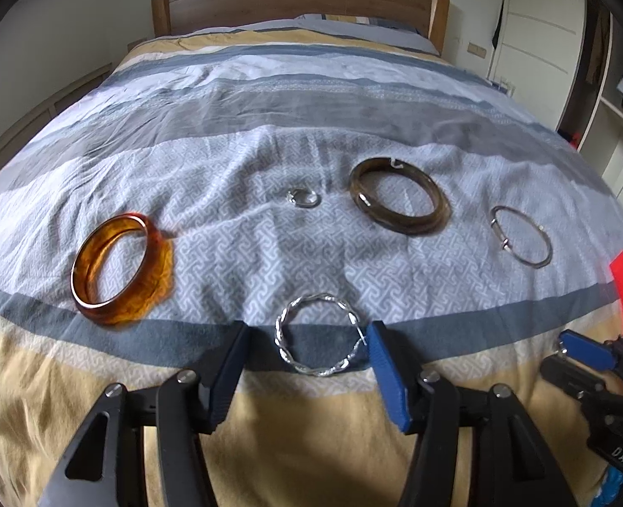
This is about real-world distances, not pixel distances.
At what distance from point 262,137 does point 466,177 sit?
19.0 centimetres

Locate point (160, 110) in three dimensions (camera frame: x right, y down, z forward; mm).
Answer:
(-215, -205, 285)

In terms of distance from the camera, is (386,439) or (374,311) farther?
(374,311)

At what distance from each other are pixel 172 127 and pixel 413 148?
261mm

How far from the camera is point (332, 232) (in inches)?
5.93

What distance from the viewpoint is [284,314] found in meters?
0.12

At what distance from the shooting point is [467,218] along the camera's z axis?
6.81 inches

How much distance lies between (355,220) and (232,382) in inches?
4.59

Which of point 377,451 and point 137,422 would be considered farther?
point 377,451

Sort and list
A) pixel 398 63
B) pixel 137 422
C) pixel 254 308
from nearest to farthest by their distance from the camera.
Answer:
pixel 137 422 < pixel 254 308 < pixel 398 63

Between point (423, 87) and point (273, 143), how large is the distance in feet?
1.31

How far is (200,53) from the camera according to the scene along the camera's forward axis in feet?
2.44

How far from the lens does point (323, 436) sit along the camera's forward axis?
0.08 metres

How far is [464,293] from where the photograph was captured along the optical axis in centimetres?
13.0

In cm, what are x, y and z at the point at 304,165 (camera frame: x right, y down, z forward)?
(-0.5, -6.7, 19.1)

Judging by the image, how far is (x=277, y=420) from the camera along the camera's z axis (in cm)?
8.6

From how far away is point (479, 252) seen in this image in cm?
15.1
